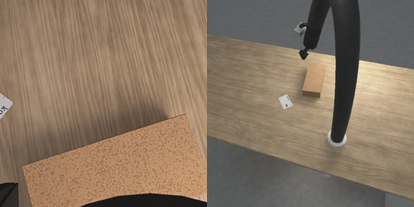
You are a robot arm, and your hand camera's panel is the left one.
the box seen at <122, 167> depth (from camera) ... 29 cm
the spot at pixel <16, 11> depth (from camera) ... 37 cm
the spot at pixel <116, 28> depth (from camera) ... 38 cm
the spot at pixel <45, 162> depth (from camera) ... 28 cm
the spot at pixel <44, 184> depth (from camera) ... 28 cm
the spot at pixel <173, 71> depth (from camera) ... 38 cm
